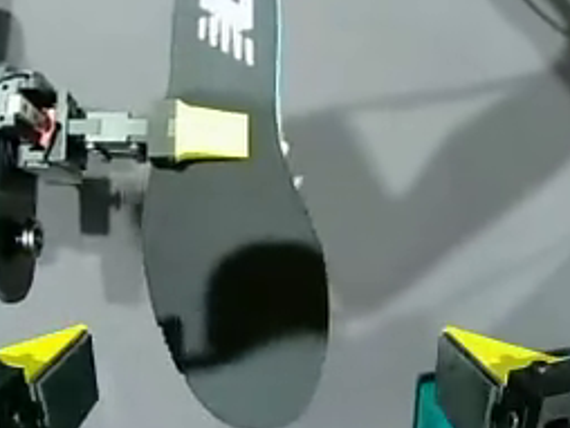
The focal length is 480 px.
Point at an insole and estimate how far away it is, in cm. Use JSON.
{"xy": [236, 270], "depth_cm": 22.3}
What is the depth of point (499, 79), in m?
0.488
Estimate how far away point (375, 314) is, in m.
0.450
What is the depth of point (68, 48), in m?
0.446
